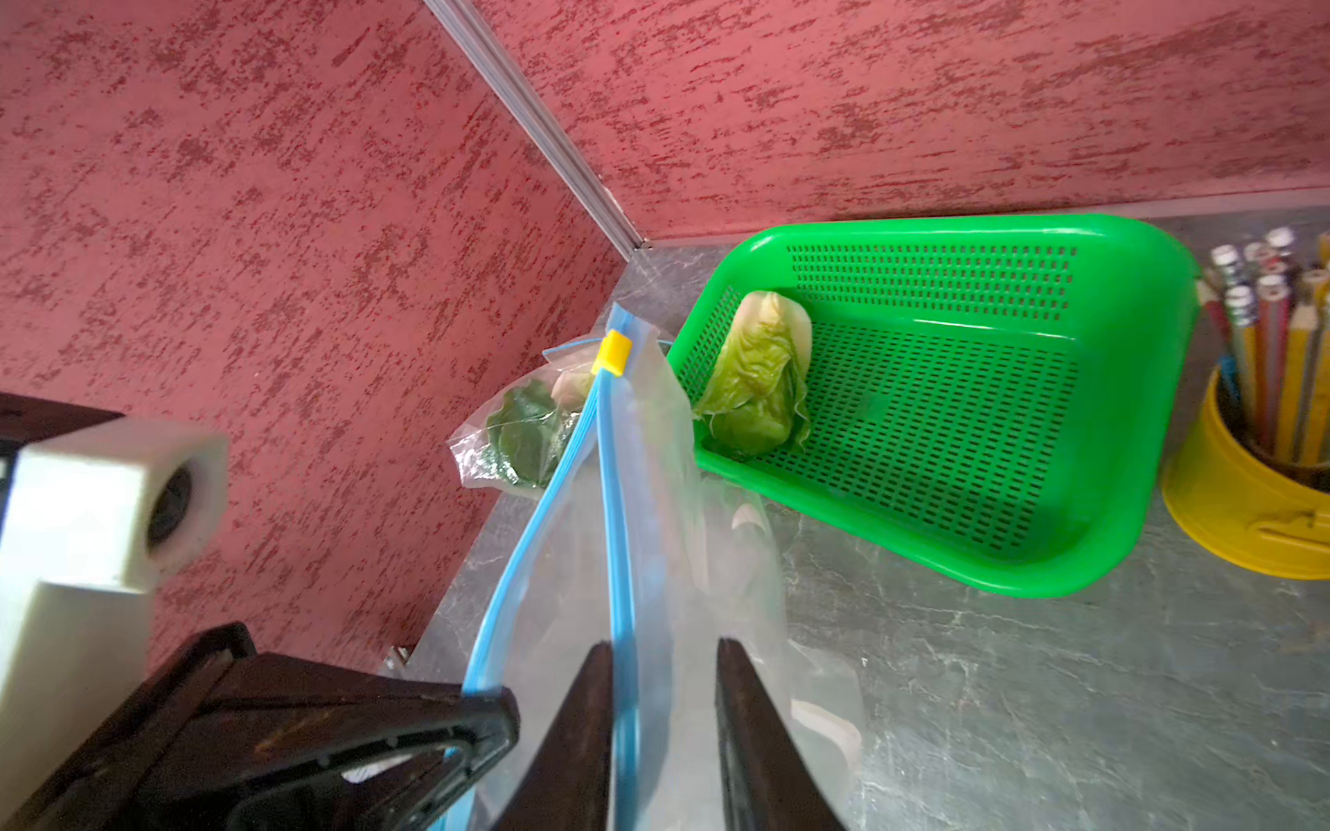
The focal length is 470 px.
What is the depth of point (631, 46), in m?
0.54
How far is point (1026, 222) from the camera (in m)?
0.36
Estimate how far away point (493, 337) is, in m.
0.72
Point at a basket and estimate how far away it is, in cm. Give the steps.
Position in the image: (1080, 238)
Endpoints: (879, 546), (962, 217)
Size in pixels = √((962 - 879)² + (546 - 217)²) = 339 px
True size ≈ 26.6 cm
Depth = focal length × true size / size in pixels = 470 × 26.6 / 339 = 36.9 cm
